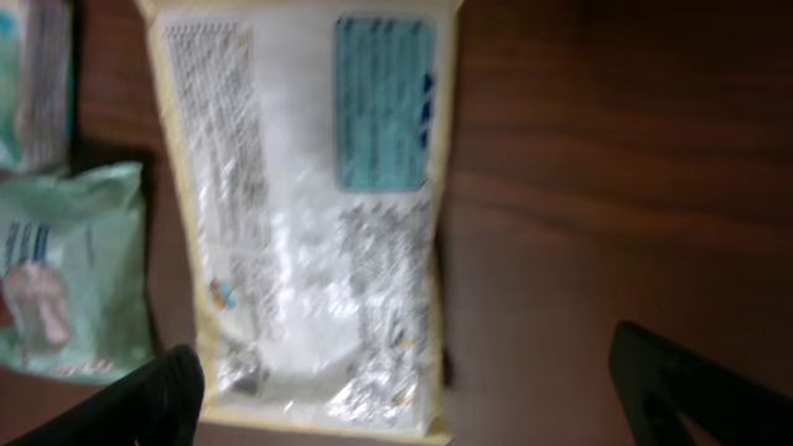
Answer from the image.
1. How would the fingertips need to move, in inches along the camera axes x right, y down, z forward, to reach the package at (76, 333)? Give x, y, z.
(-5.9, 0.7, 3.7)
